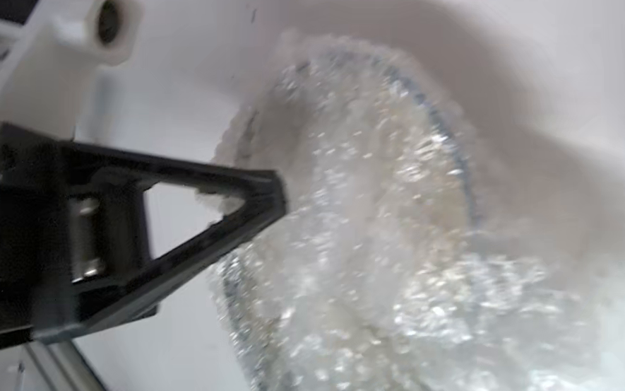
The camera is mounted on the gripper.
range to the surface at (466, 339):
6.6 inches
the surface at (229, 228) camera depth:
8.2 inches
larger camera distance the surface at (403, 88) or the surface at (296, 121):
the surface at (296, 121)
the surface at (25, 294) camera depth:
7.8 inches
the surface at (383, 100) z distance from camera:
7.9 inches
